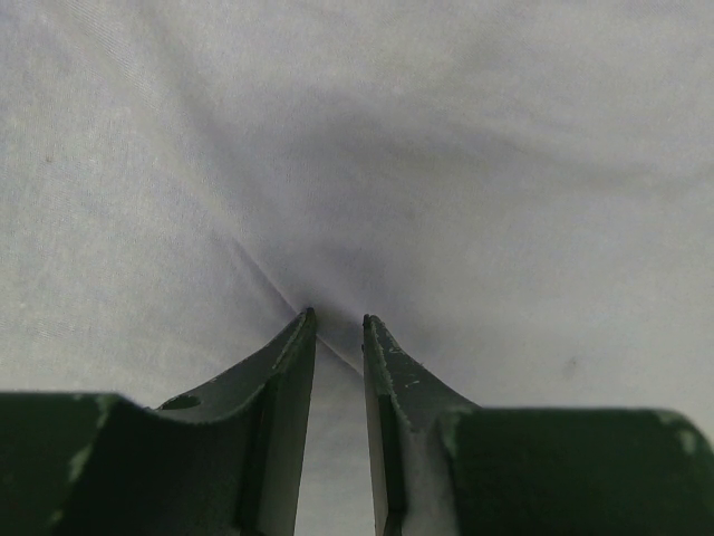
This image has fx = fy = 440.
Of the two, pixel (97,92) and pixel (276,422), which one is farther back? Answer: Pixel (97,92)
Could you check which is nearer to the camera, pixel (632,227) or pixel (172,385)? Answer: Pixel (172,385)
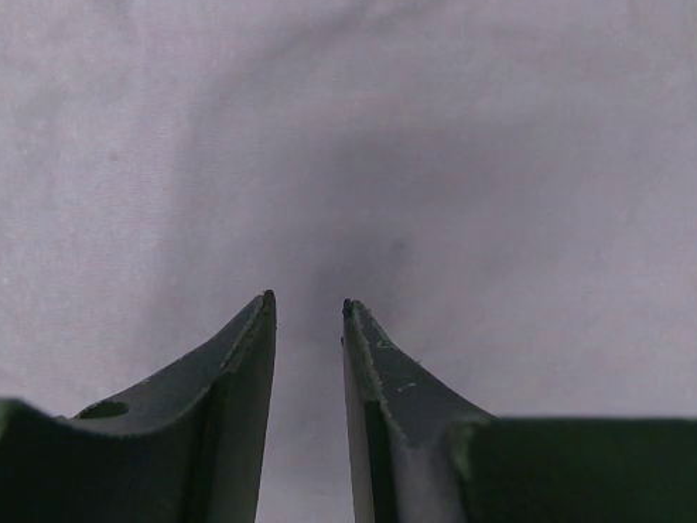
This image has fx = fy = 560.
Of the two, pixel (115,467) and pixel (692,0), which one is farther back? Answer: Pixel (692,0)
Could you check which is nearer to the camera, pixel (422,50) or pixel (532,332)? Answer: Pixel (422,50)
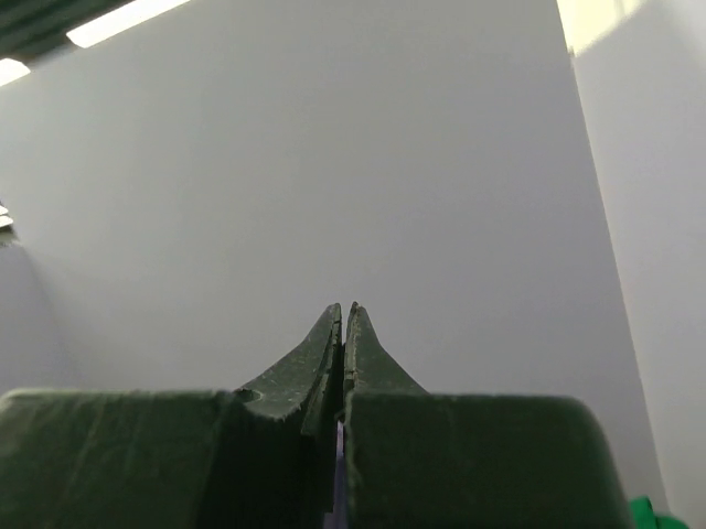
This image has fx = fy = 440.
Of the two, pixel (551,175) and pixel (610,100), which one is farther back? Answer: Pixel (551,175)
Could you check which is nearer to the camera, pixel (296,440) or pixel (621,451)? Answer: Pixel (296,440)
